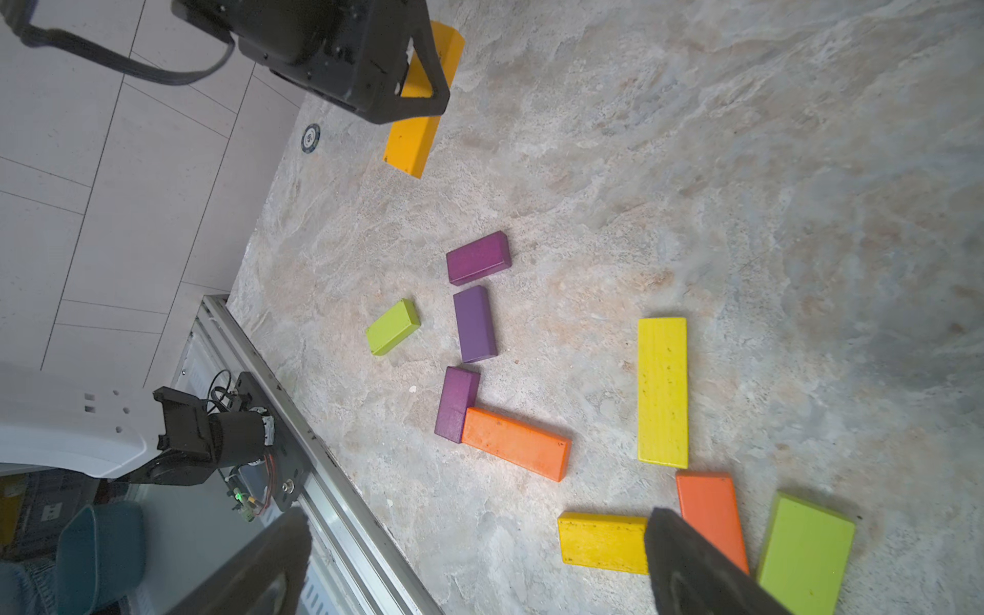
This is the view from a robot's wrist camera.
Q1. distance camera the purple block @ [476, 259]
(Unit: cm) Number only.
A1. 31.9

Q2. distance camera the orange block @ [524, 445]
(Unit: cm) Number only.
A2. 27.4

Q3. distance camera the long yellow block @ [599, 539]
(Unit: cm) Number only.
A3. 23.9

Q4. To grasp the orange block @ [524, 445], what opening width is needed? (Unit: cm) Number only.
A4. 3.1

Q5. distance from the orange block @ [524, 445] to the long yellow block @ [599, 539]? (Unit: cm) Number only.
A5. 7.7

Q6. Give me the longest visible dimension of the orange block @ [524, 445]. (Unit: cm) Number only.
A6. 9.1

